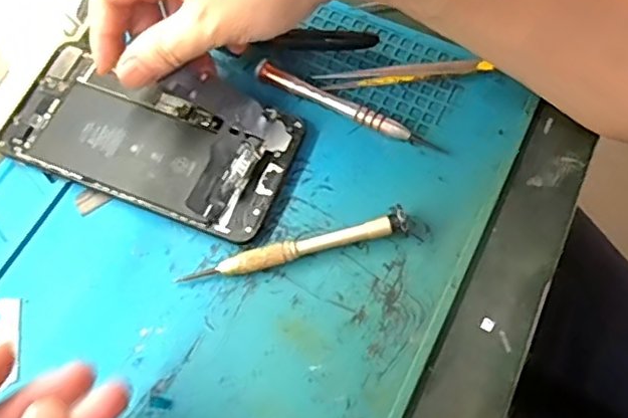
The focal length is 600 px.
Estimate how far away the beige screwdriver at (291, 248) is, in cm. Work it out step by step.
Edge pixels: (176, 281), (408, 216)
Actual span across the view ~ 11.9 cm
Apparent span = sqrt((408 - 176)**2 + (281 - 216)**2) = 241 px
Depth = focal length * actual span / apparent span = 600 * 11.9 / 241 = 29.6 cm
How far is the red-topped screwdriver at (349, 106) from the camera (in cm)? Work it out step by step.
Edge pixels: (256, 67), (444, 152)
Actual span across the view ~ 11.4 cm
Apparent span = sqrt((444 - 256)**2 + (152 - 67)**2) = 206 px
Depth = focal length * actual span / apparent span = 600 * 11.4 / 206 = 33.2 cm
